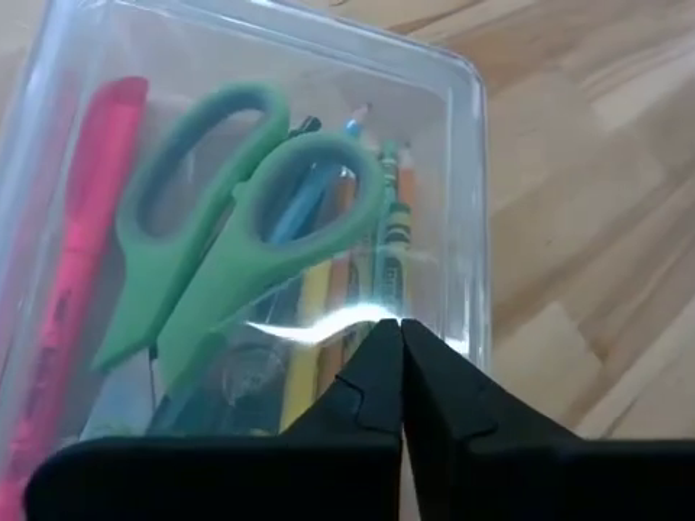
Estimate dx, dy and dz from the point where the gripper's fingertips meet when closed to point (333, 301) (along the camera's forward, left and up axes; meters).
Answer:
(0.019, 0.017, 0.009)

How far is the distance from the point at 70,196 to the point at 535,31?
19.5 cm

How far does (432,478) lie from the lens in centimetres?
7.3

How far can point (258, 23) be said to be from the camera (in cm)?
15.7

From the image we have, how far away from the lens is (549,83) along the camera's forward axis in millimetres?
200

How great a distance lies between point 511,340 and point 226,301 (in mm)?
105

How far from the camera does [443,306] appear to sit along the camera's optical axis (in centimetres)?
15.1

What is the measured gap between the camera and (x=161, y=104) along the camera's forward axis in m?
0.13

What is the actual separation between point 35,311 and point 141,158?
0.05 metres

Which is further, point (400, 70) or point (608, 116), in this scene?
point (608, 116)

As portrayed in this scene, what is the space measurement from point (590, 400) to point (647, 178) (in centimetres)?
10.4

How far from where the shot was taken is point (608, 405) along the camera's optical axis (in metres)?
0.17

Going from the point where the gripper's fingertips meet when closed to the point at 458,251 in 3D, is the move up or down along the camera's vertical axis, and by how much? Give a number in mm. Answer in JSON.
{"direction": "up", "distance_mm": 23}

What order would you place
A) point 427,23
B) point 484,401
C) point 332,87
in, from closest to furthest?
point 484,401 < point 332,87 < point 427,23

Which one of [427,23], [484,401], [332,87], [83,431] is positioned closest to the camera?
[484,401]

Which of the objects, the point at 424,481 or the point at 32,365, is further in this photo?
the point at 32,365

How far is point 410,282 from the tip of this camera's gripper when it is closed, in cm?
3.7

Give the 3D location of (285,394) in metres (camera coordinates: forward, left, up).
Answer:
(0.119, 0.016, -0.034)

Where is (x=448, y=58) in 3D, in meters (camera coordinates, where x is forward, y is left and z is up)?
(0.186, -0.040, 0.081)

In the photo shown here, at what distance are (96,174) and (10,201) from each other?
23 mm

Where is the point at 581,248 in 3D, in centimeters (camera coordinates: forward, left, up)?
(18.5, -9.4, 0.5)

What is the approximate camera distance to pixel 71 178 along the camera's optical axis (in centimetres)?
12.4

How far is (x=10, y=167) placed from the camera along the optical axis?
0.410 ft

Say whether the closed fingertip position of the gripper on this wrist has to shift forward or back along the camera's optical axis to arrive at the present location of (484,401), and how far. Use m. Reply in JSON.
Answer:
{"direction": "back", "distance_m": 0.042}

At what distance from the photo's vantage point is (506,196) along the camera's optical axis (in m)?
0.18

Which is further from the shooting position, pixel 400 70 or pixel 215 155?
pixel 400 70

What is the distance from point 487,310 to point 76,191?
5.18 inches
